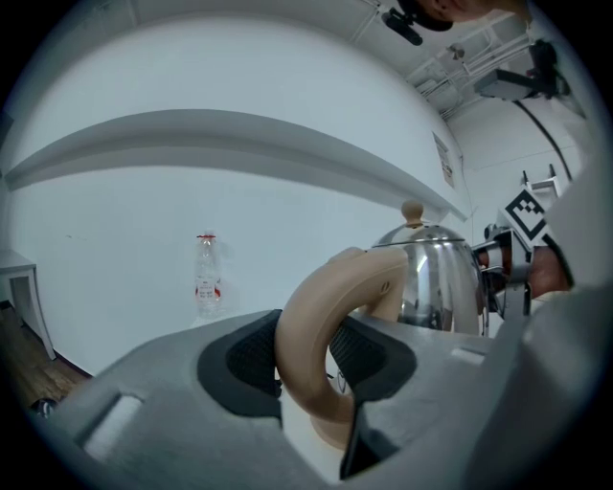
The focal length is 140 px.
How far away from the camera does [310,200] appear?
62.5 cm

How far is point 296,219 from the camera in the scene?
0.603 m

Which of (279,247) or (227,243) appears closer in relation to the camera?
(227,243)

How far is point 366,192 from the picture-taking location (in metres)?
0.740

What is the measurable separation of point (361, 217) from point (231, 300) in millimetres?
723

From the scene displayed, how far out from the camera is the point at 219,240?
497 millimetres

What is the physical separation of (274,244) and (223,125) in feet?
1.681

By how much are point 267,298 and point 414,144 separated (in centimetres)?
125.6

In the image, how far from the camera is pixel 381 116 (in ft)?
1.998

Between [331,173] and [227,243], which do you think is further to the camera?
[331,173]

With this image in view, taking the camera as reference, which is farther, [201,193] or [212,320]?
[201,193]

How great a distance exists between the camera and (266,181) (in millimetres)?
557

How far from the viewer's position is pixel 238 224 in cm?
52.2

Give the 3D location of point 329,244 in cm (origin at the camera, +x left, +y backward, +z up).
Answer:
(-10.2, -65.9, -0.8)

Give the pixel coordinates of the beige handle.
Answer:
(321, 317)

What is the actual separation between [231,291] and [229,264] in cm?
10.7

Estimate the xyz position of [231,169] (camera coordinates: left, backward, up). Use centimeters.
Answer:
(30.2, -50.5, 29.3)

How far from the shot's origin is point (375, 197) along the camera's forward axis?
766 millimetres
